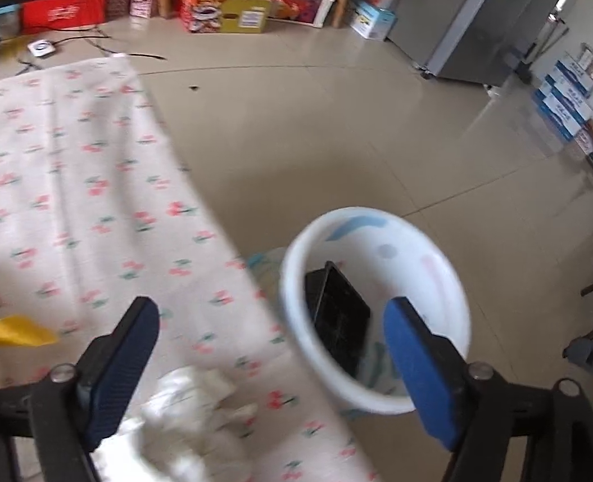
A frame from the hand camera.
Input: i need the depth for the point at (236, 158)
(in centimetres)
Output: approximately 71.0 centimetres
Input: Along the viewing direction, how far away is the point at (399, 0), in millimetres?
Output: approximately 1256 millimetres
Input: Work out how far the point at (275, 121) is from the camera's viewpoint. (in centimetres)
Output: approximately 82.0 centimetres
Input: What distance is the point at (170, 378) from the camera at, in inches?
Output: approximately 6.6 inches
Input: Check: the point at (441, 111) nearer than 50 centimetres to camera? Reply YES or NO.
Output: NO
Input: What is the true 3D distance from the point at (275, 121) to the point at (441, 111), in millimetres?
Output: approximately 788 millimetres
